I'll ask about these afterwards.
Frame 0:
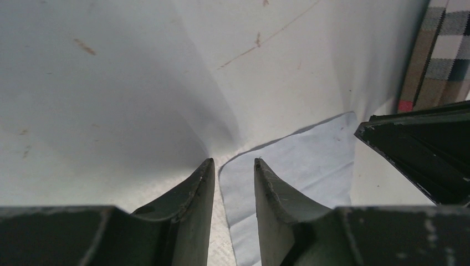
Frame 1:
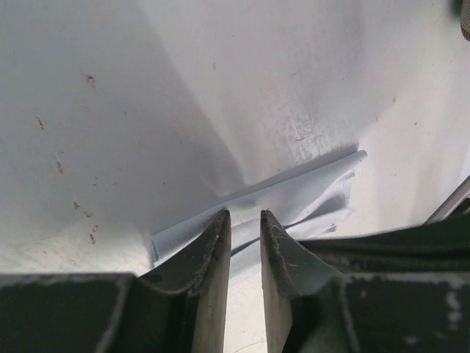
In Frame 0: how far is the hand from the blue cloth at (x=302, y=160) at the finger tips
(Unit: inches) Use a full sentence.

The blue cloth at (x=302, y=160) lies roughly 2.7in from the fingertips.

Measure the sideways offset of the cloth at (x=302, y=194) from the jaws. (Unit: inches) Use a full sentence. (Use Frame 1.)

The arm's lateral step to align the jaws with the cloth at (x=302, y=194) is 1.3in right.

